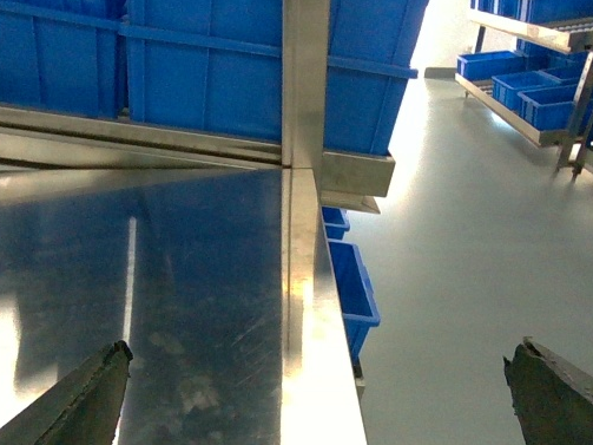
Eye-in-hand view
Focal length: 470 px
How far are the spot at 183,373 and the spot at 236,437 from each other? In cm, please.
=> Close to 7.7 cm.
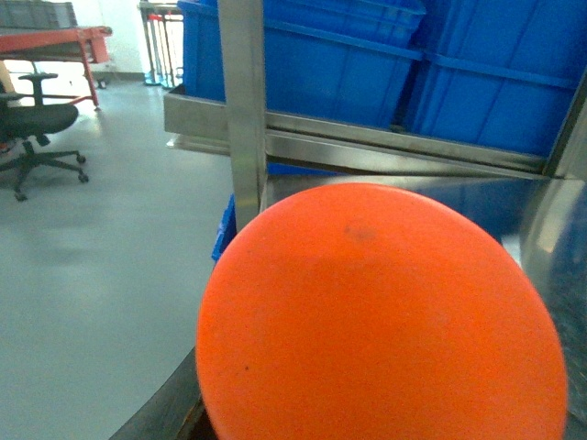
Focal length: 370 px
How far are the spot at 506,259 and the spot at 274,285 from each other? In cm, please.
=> Close to 4.4 cm.
